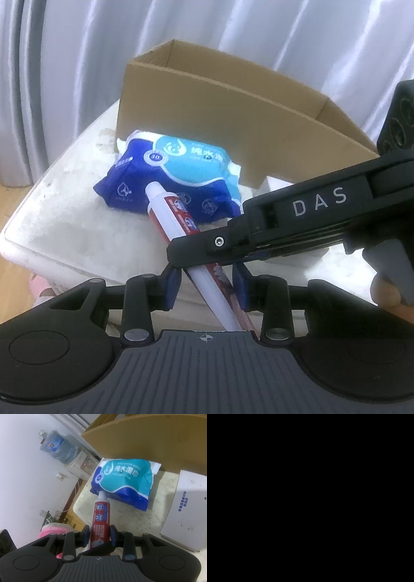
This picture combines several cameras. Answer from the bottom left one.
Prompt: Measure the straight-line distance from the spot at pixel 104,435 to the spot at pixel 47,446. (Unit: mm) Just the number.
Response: 844

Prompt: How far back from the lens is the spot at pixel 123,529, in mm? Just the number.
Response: 169

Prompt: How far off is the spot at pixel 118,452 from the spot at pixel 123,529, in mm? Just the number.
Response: 156

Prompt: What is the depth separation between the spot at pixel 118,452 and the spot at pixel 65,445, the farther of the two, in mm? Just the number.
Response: 631

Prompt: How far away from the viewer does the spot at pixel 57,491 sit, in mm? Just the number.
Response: 1186

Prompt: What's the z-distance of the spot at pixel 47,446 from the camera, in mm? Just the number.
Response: 738

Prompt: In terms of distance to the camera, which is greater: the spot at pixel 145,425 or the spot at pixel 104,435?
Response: spot at pixel 104,435

